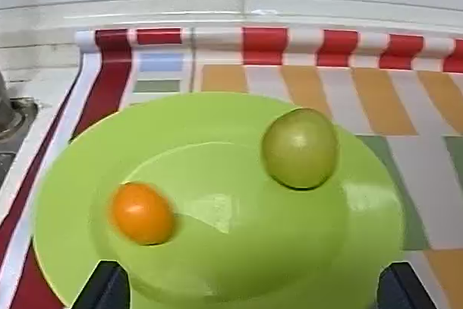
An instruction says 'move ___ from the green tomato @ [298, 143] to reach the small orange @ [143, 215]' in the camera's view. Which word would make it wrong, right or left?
right
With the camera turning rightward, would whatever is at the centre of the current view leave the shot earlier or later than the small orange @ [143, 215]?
later
